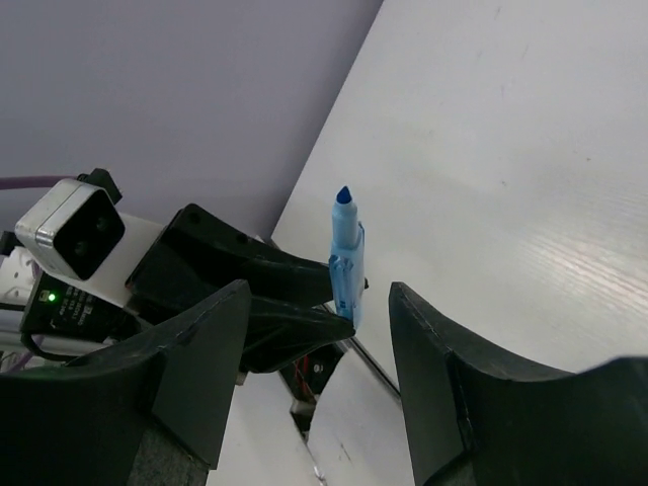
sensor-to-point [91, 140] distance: 63.3 centimetres
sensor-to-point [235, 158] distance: 74.6 centimetres
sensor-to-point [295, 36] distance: 71.8 centimetres
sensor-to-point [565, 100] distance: 36.9 centimetres
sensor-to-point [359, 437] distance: 44.4 centimetres
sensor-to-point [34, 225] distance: 19.6 centimetres
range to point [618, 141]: 32.1 centimetres
